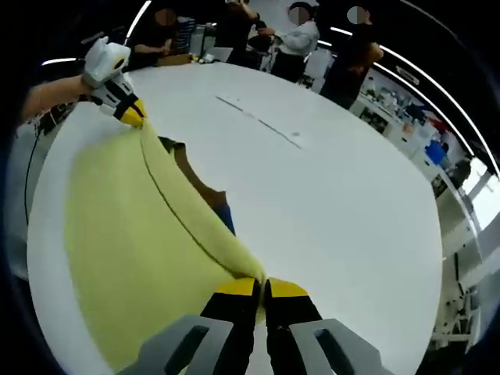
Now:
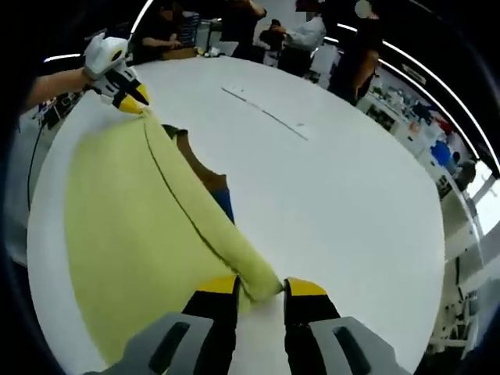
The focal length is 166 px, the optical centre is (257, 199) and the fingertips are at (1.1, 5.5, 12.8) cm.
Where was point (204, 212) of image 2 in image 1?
[205, 226]
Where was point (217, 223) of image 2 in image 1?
[218, 235]
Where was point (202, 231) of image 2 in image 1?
[204, 244]
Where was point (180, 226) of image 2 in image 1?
[180, 240]
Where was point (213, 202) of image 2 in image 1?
[214, 216]
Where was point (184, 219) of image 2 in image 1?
[185, 233]
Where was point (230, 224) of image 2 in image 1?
[231, 236]
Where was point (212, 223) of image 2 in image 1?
[213, 236]
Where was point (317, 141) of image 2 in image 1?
[312, 149]
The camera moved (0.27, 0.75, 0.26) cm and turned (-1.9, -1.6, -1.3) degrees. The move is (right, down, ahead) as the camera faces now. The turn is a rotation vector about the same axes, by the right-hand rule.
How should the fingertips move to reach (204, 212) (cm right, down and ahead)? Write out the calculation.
Same point in image 1: (205, 226)
Lens distortion: small
Without the rotation = (205, 226) rotated by (1.9, 1.6, 1.3) degrees = (210, 219)
Disparity in y = 219 - 212 = 7 px, too small to triangulate
Depth by eye ≈ 14.7 cm
Right of the camera ≈ -4.9 cm
Down from the camera ≈ 1.2 cm
Offset = (right, down, depth) - fingertips = (-4.9, 1.2, 14.7) - (1.1, 5.5, 12.8) = (-6.0, -4.3, 1.9) cm
Is that point where the fingertips would close? no
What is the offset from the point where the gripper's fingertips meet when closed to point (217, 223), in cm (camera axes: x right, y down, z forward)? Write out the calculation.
Same point in image 1: (218, 235)
Lens distortion: small
Without the rotation = (218, 235) rotated by (1.9, 1.6, 1.3) degrees = (222, 228)
Disparity in x = 222 - 217 = 5 px, too small to triangulate
Depth by eye ≈ 14.1 cm
Right of the camera = (x - centre x) · depth / focal length = (217 - 257) · 14.1 / 166 = -3.4 cm
Down from the camera = (y - centre y) · depth / focal length = (223 - 199) · 14.1 / 166 = 2.0 cm
Offset = (right, down, depth) - fingertips = (-3.4, 2.0, 14.1) - (1.1, 5.5, 12.8) = (-4.5, -3.5, 1.3) cm
Is that point where the fingertips would close? no
